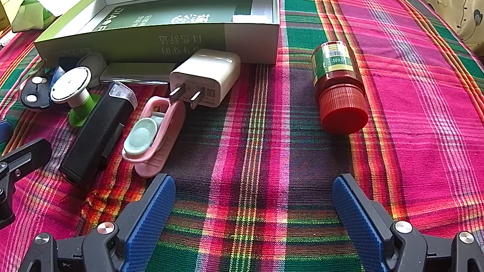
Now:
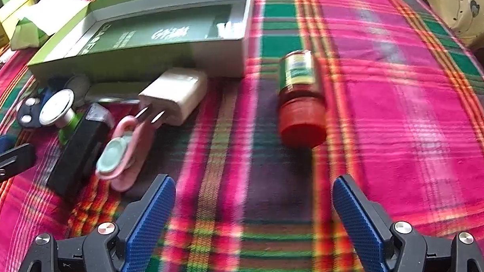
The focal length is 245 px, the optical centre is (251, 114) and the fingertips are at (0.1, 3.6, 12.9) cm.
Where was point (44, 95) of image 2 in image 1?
[52, 75]
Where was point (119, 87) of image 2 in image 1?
[139, 68]
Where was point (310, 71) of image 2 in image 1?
[347, 60]
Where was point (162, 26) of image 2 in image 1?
[180, 12]
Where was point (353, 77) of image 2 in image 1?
[377, 72]
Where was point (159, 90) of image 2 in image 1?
[194, 69]
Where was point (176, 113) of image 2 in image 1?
[214, 93]
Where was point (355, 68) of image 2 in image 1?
[378, 64]
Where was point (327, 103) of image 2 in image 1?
[363, 91]
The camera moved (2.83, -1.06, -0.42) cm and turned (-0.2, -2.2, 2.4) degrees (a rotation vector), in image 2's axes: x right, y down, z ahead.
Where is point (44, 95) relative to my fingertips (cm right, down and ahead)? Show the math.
In image 1: (52, 75)
Lens distortion: too large to triangulate
Depth ≈ 16.6 cm
Right of the camera ≈ -19.3 cm
Down from the camera ≈ -1.8 cm
From the fingertips = (right, down, depth) - fingertips = (-19.3, -1.8, 16.6) - (0.1, 3.6, 12.9) = (-19.4, -5.4, 3.7) cm
Between the fingers? no
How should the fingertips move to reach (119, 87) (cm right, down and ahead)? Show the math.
In image 1: (139, 68)
Lens distortion: too large to triangulate
Depth ≈ 17.9 cm
Right of the camera ≈ -10.8 cm
Down from the camera ≈ -2.2 cm
From the fingertips = (right, down, depth) - fingertips = (-10.8, -2.2, 17.9) - (0.1, 3.6, 12.9) = (-10.9, -5.8, 5.0) cm
Between the fingers? no
